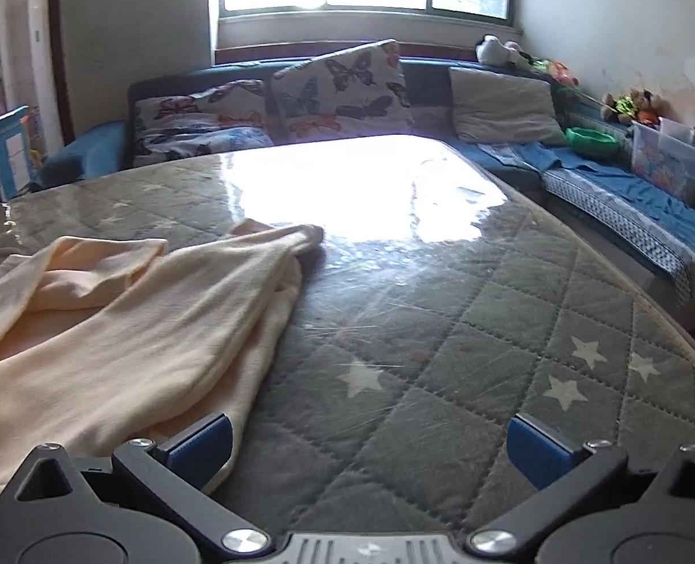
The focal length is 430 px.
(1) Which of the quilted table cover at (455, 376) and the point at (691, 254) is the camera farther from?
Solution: The point at (691, 254).
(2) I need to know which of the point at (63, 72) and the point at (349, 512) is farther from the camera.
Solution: The point at (63, 72).
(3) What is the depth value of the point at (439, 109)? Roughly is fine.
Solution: 77 in.
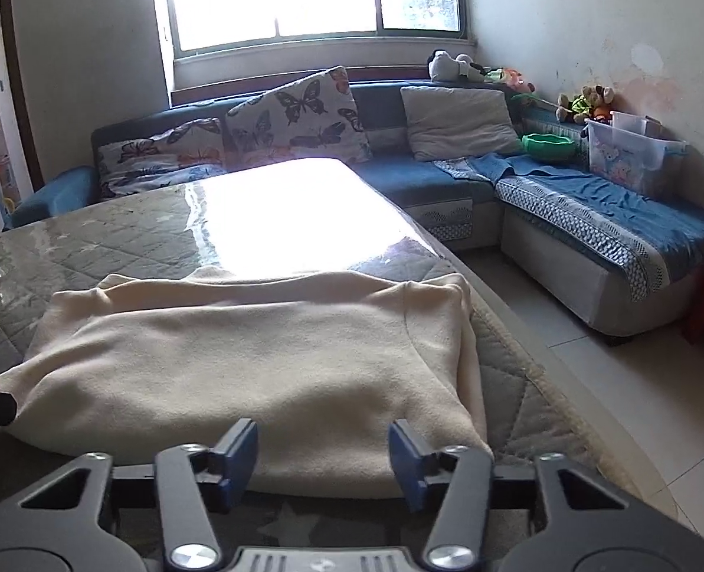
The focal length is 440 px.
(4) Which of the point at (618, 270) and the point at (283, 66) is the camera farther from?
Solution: The point at (283, 66).
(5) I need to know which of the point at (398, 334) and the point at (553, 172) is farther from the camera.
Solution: The point at (553, 172).
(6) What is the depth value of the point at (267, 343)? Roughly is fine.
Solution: 8 in.
